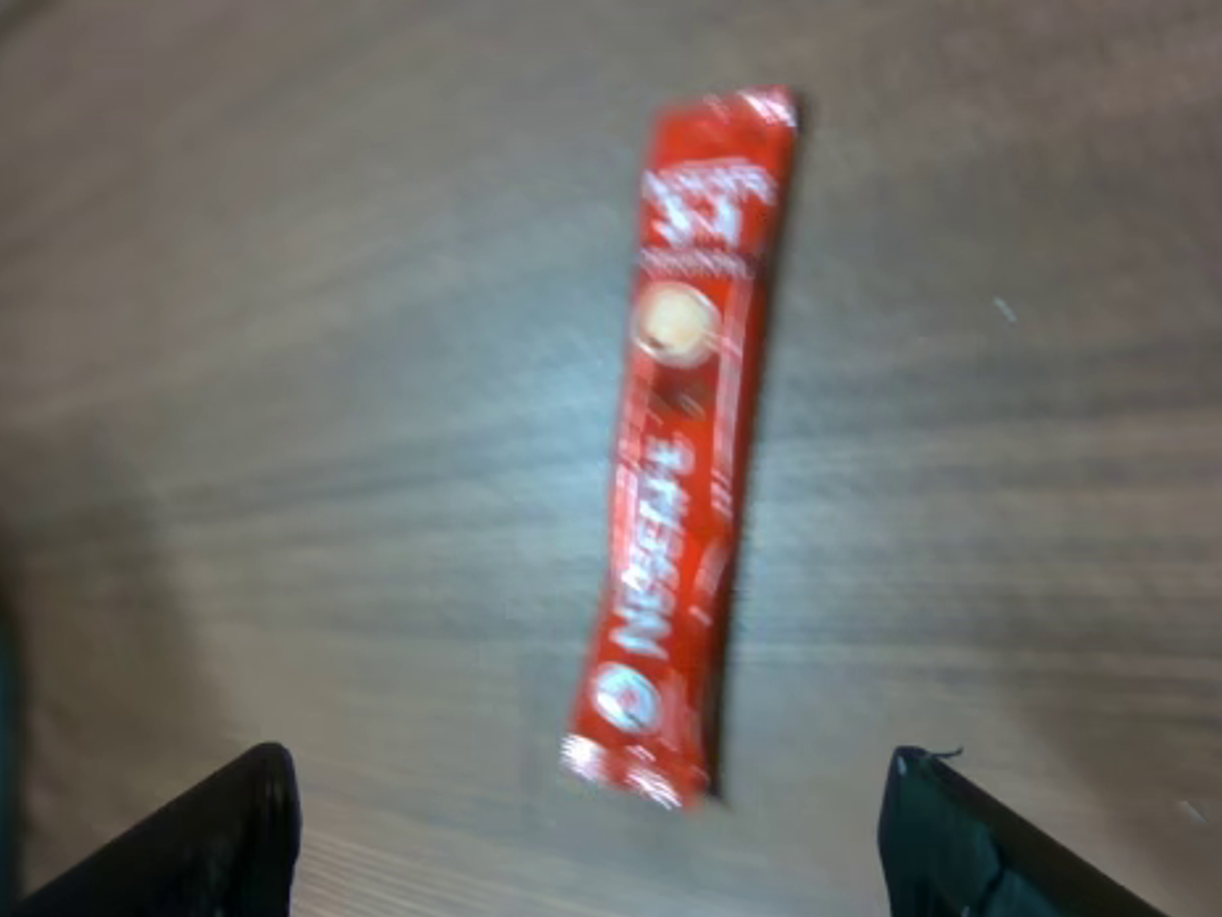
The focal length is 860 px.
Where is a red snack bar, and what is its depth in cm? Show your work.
Pixel: (717, 169)
Edges: (631, 789), (726, 95)
Size in the image = sqrt((726 - 631)^2 + (789 - 95)^2) = 700 px
True size: about 15.9 cm
Distance = focal length * true size / size in the image = 860 * 15.9 / 700 = 19.5 cm
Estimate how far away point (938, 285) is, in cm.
16.8
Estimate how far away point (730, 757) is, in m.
0.189
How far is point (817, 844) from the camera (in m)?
0.177
